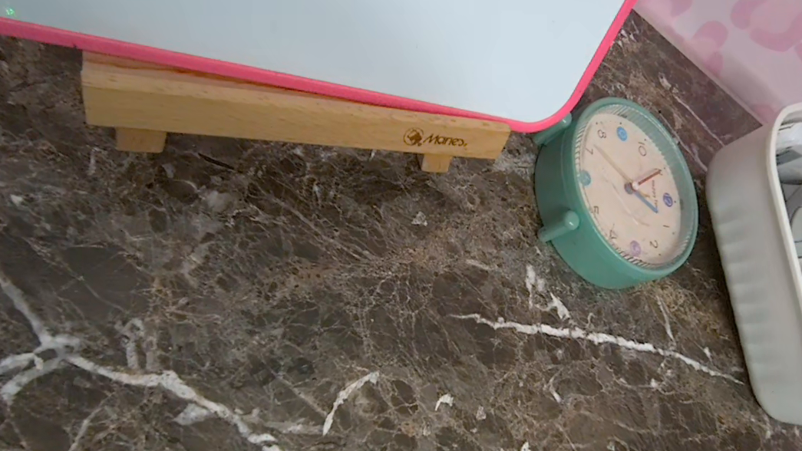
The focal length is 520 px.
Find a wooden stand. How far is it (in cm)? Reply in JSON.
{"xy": [148, 100], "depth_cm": 19.5}
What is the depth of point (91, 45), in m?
0.19
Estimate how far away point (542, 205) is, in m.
0.35
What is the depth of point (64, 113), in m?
0.23
